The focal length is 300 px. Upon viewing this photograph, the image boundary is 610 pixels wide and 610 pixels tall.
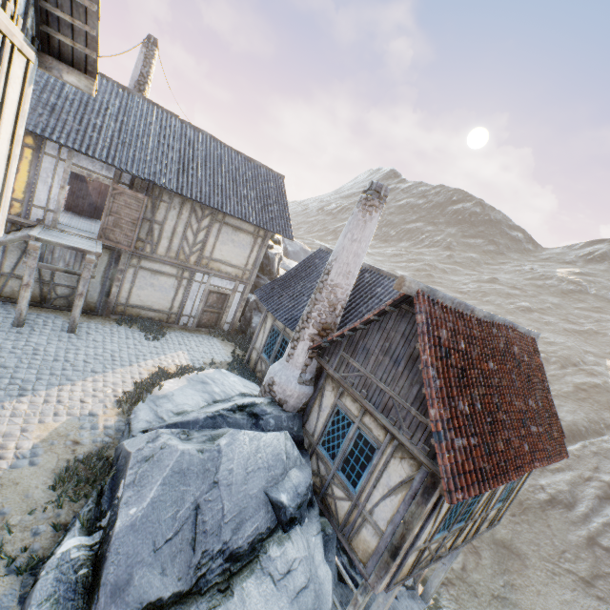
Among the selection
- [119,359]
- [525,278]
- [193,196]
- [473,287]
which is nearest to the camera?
[119,359]

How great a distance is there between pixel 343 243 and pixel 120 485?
715cm

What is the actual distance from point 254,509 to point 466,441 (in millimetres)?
4381

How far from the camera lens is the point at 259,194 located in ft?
49.9

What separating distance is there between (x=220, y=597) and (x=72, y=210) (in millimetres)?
17050

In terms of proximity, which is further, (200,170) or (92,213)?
(92,213)

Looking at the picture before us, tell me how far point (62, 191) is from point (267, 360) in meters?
9.34

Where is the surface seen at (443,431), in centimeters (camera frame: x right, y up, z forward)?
(253, -230, 555)

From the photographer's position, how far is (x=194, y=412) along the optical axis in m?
7.71

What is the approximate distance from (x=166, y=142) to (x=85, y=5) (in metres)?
8.60

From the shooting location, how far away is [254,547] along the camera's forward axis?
5.88 metres

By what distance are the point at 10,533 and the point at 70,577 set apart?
4.40 feet

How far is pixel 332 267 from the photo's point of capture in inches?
332

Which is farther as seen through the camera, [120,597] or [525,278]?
[525,278]

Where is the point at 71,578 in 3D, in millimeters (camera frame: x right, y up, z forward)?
(-3402, -3987, 4453)

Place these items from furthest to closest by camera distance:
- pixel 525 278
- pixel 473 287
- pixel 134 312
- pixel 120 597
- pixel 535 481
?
pixel 525 278 > pixel 473 287 > pixel 535 481 > pixel 134 312 > pixel 120 597

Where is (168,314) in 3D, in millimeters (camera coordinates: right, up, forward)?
(-6292, -417, 14031)

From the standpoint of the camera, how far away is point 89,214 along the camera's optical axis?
15.4 metres

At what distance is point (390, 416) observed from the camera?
650cm

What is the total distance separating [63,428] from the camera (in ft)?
23.0

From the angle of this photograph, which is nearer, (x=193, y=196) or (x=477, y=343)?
(x=477, y=343)

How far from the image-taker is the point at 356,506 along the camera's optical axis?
6.93 m

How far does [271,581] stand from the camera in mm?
5520
